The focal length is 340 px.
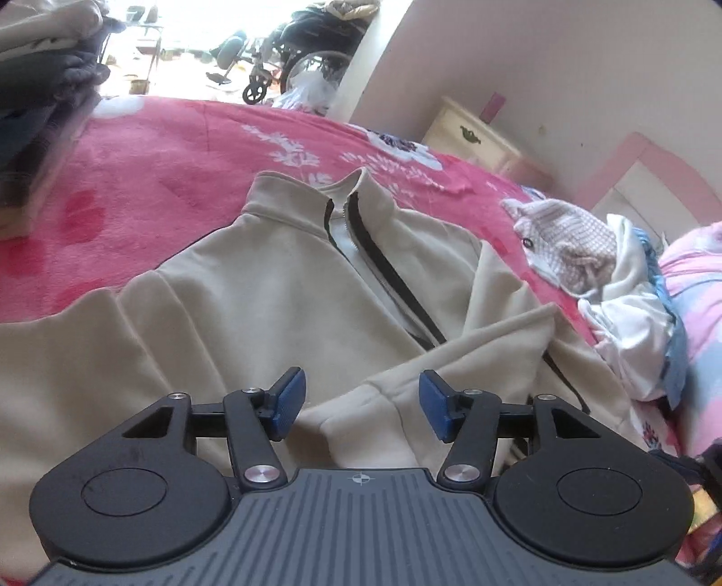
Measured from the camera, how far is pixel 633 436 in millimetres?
319

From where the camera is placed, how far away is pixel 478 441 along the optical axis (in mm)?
72

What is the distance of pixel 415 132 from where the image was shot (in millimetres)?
1570

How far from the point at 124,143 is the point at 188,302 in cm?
26.4

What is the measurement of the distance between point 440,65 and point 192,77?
159.4 centimetres

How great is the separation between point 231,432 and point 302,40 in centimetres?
197.7

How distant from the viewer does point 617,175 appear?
1.065 m

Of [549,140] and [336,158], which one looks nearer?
[336,158]

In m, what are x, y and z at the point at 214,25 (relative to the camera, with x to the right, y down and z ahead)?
(-1.087, -1.985, 1.677)

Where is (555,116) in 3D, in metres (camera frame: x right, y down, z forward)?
(0.960, -0.902, 1.309)

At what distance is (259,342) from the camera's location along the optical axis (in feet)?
0.720

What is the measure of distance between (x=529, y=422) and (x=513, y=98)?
189.1 centimetres

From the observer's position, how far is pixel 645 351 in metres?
0.411

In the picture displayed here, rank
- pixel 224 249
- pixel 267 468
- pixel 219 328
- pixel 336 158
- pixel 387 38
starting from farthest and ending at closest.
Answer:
pixel 387 38
pixel 336 158
pixel 224 249
pixel 219 328
pixel 267 468

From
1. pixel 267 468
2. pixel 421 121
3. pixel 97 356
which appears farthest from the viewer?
pixel 421 121

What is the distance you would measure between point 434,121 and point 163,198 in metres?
1.510

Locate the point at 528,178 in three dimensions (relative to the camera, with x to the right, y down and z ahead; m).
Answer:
(0.703, -0.500, 1.249)

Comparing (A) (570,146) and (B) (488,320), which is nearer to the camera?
(B) (488,320)

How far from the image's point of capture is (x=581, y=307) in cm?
53.8

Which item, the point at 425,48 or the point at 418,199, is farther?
the point at 425,48

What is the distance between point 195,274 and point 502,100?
4.977 ft

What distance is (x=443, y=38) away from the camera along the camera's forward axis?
1206mm

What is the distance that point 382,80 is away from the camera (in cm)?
134.0
